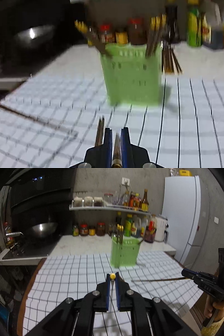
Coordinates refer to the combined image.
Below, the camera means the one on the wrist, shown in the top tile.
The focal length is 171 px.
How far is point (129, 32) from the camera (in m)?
0.833
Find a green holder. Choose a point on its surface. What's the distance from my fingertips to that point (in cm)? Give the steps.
Where the fingertips would meet: pixel (117, 138), depth ≈ 12.9 cm
Green holder: pixel (132, 75), depth ≈ 38.7 cm
Forward = object depth - fingertip depth = 38.7 - 12.9 = 25.8 cm
Right of the fingertips ≈ 3.6 cm
Down from the fingertips ≈ -7.2 cm
Total distance = √(forward² + right² + down²) = √(25.8² + 3.6² + (-7.2)²) = 27.0 cm
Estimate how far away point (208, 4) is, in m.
0.639
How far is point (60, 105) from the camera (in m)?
0.466
